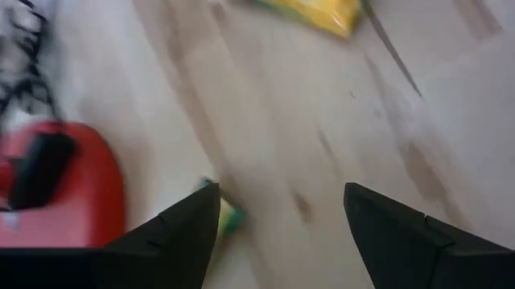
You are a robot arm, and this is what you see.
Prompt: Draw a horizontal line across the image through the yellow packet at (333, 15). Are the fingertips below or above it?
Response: Below

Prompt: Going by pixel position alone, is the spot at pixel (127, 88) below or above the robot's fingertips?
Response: Above

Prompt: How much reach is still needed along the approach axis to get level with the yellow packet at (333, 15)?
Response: 0.055 m

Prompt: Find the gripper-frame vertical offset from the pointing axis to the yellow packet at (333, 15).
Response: 0.074 m up

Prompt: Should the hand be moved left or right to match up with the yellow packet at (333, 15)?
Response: Right

